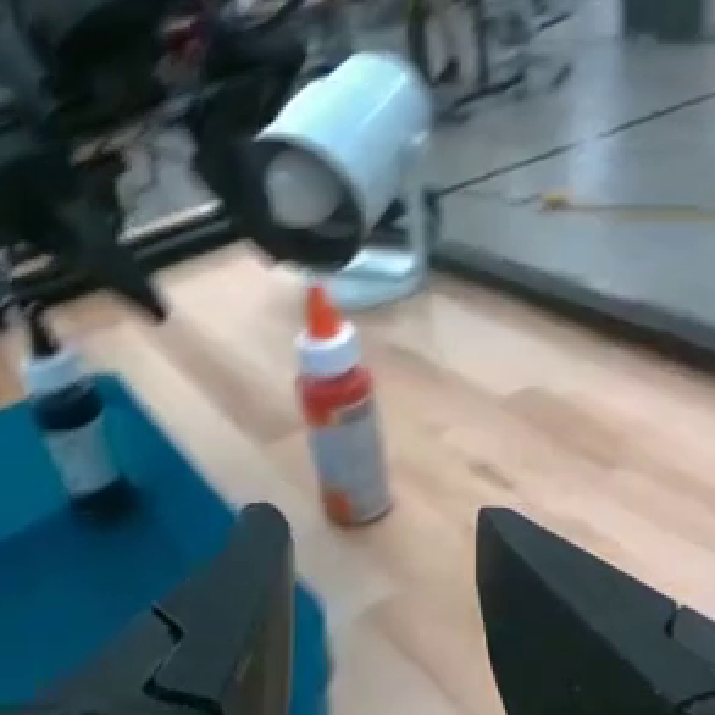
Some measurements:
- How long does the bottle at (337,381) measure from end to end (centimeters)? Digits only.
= 11.6
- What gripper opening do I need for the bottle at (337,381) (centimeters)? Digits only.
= 3.1
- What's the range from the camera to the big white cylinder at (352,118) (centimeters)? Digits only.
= 55.4
